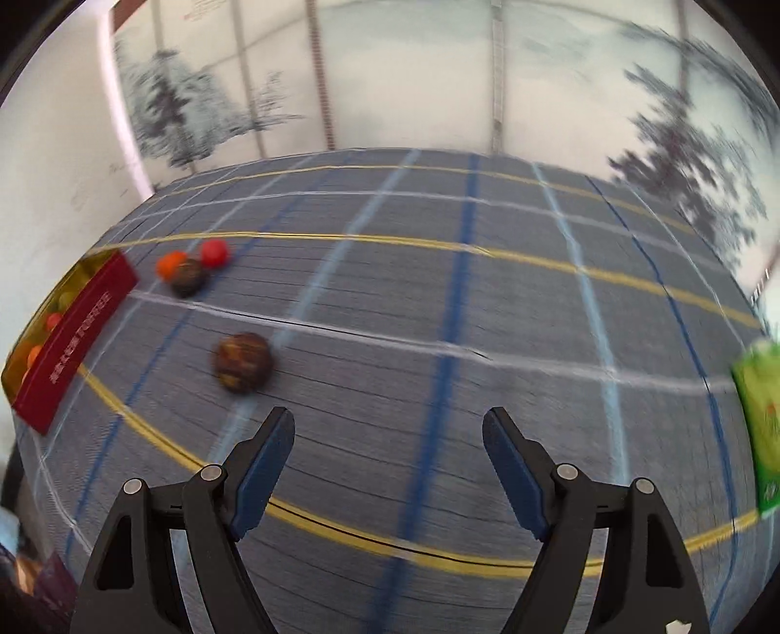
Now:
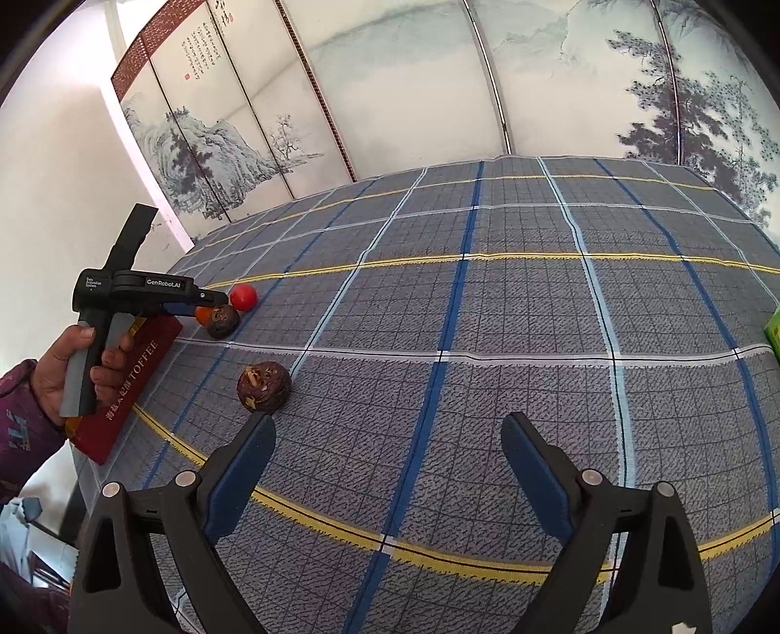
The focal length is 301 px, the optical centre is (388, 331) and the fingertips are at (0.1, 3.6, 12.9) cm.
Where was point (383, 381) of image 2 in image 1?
[384, 368]
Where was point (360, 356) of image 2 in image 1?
[355, 337]
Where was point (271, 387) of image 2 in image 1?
[254, 364]
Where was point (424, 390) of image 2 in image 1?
[431, 384]
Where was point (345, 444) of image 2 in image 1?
[345, 437]
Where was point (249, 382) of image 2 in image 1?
[226, 355]
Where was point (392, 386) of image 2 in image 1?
[394, 375]
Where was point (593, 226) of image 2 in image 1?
[587, 242]
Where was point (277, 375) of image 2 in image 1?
[262, 351]
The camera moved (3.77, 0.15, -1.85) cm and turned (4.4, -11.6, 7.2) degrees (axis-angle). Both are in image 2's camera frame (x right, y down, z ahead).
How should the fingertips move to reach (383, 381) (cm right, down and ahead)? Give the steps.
Match in image 1: (384, 368)
Lens distortion: small
Corrected for the turn = (384, 368) rotated by (-4.4, 11.6, -7.2) degrees = (452, 389)
Shift in x = 452 - 383 = 69 px
Pixels from centre = 452 - 388 = 64 px
Depth = (focal length * move right - pixels from centre * move ahead) / shift = (301 * 3.77 - 64 * (-1.85)) / 69 = (1134.77 - (-118.4)) / 69 = 1253.17 / 69 = 18.2 cm
Right of the camera = (x - centre x) * depth / focal length = (383 - 388) * 18.2 / 301 = -0.3 cm
Down from the camera = (y - centre y) * depth / focal length = (381 - 331) * 18.2 / 301 = 3.0 cm
Offset = (right, down, depth) - fingertips = (-0.3, 3.0, 18.2) - (0.1, 3.6, 12.9) = (-0.4, -0.6, 5.3) cm
Is that point where the fingertips would close? no
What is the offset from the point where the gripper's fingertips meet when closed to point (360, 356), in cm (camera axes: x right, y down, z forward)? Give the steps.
Match in image 1: (355, 337)
Lens distortion: small
Corrected for the turn = (355, 337) rotated by (-4.4, 11.6, -7.2) degrees = (418, 360)
Shift in x = 418 - 360 = 58 px
Pixels from centre = 418 - 388 = 30 px
Depth = (focal length * move right - pixels from centre * move ahead) / shift = (301 * 3.77 - 30 * (-1.85)) / 58 = (1134.77 - (-55.5)) / 58 = 1190.27 / 58 = 20.5 cm
Right of the camera = (x - centre x) * depth / focal length = (360 - 388) * 20.5 / 301 = -1.9 cm
Down from the camera = (y - centre y) * depth / focal length = (356 - 331) * 20.5 / 301 = 1.7 cm
Offset = (right, down, depth) - fingertips = (-1.9, 1.7, 20.5) - (0.1, 3.6, 12.9) = (-2.0, -1.9, 7.6) cm
Is that point where the fingertips would close? no
